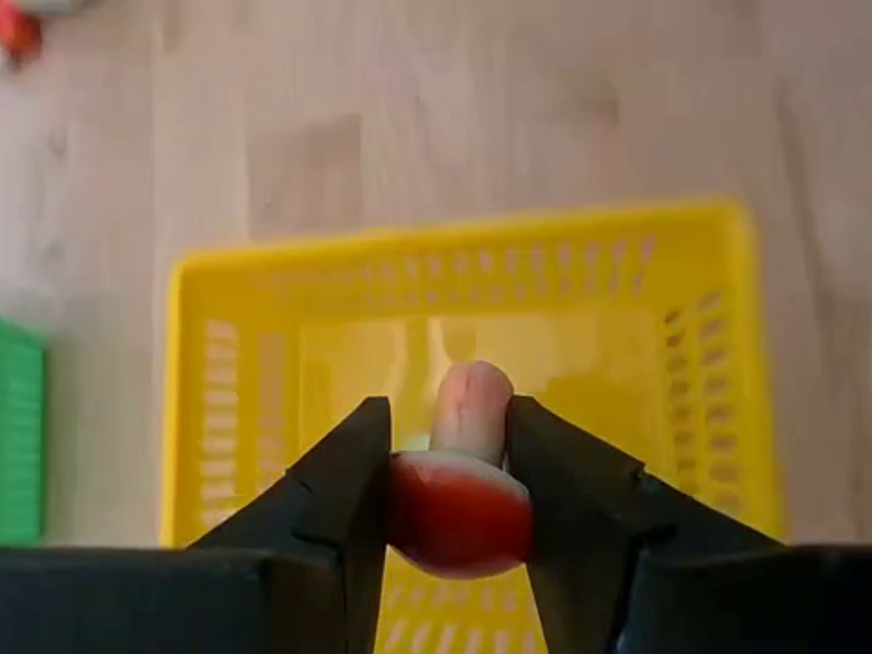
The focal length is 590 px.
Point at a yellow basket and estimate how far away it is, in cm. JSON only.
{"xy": [596, 298], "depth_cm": 18.1}
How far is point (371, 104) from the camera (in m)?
0.227
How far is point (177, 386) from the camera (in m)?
0.166
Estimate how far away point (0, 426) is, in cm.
22.2
